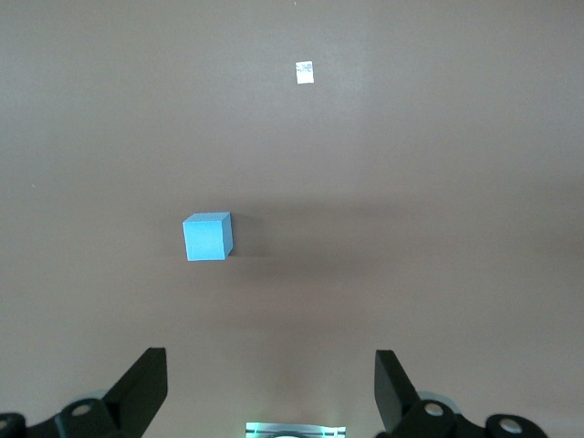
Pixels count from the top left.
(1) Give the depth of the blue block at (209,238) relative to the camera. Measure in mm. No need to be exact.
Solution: approx. 530 mm
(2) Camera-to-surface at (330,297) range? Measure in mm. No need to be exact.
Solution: approx. 616 mm
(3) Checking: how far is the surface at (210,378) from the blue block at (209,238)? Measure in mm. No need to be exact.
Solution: approx. 307 mm
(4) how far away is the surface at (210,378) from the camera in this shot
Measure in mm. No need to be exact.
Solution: approx. 670 mm
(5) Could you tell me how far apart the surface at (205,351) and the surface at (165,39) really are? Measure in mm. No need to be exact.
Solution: approx. 528 mm
